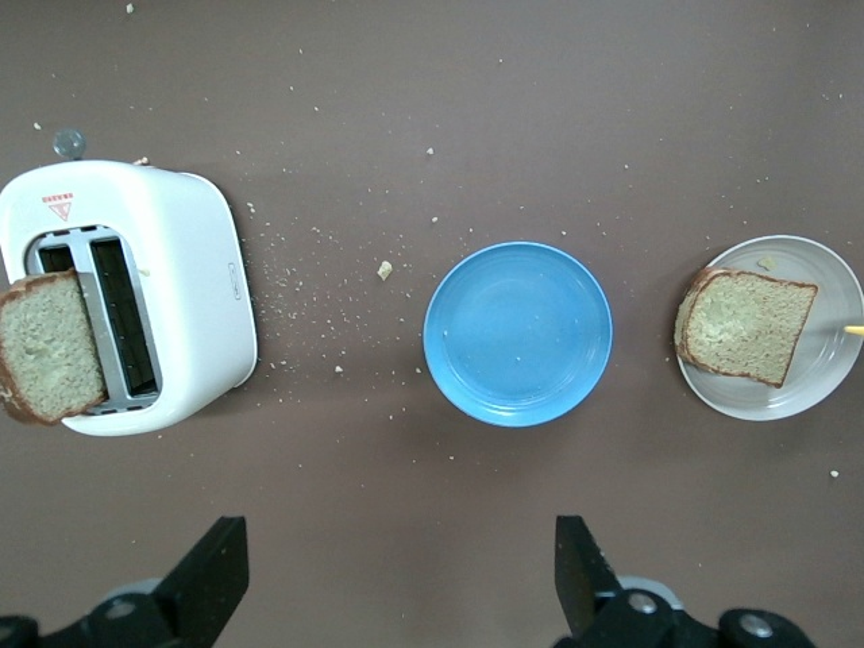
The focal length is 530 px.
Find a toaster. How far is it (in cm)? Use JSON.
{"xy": [145, 232], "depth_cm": 40.0}
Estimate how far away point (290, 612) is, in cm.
63.9
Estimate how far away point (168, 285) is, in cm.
41.1
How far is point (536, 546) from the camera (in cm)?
61.5
